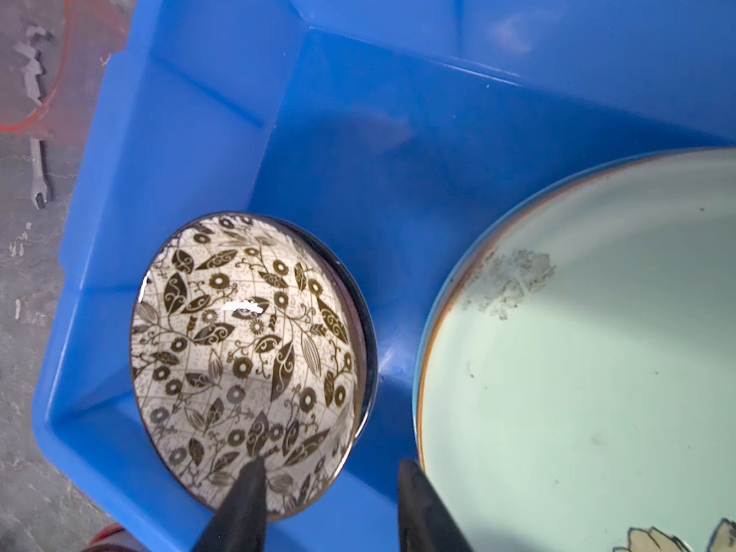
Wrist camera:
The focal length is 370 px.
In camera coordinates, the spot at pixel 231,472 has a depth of seventeen centimetres.
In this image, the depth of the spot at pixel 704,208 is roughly fourteen centimetres.
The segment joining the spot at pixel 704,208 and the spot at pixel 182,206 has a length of twenty-one centimetres.
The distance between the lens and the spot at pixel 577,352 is sixteen centimetres.
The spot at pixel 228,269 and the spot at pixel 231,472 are nine centimetres apart.
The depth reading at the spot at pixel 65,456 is fifteen centimetres.
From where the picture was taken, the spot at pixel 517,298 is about sixteen centimetres away.
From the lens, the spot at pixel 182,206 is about eighteen centimetres away.
